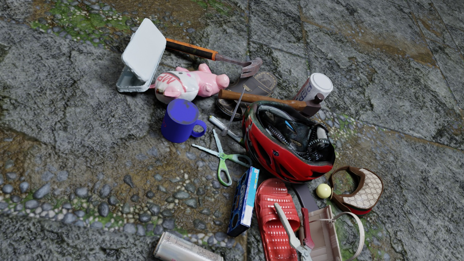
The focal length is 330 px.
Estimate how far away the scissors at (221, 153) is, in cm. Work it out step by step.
Opposite edges: (194, 144), (227, 186)
Physical size across the line of sight ≈ 14.1 cm
Size in pixels = √((227 − 194)² + (186 − 144)²) = 53 px
Distance from the camera = focal length × physical size ÷ size in pixels = 330 × 14.1 ÷ 53 = 87.8 cm
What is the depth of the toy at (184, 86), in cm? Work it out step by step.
Opposite edges: (149, 88), (228, 77)
Physical size across the line of sight ≈ 22.2 cm
Size in pixels = √((228 − 149)² + (88 − 77)²) = 80 px
Distance from the camera = focal length × physical size ÷ size in pixels = 330 × 22.2 ÷ 80 = 91.6 cm
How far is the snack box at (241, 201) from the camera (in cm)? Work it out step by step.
Opposite edges: (251, 166), (237, 236)
Physical size across the line of sight ≈ 16.7 cm
Size in pixels = √((251 − 237)² + (236 − 166)²) = 71 px
Distance from the camera = focal length × physical size ÷ size in pixels = 330 × 16.7 ÷ 71 = 77.6 cm
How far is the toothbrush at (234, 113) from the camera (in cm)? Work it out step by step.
Opposite edges: (245, 90), (222, 136)
Physical size across the line of sight ≈ 13.2 cm
Size in pixels = √((245 − 222)² + (136 − 90)²) = 51 px
Distance from the camera = focal length × physical size ÷ size in pixels = 330 × 13.2 ÷ 51 = 85.4 cm
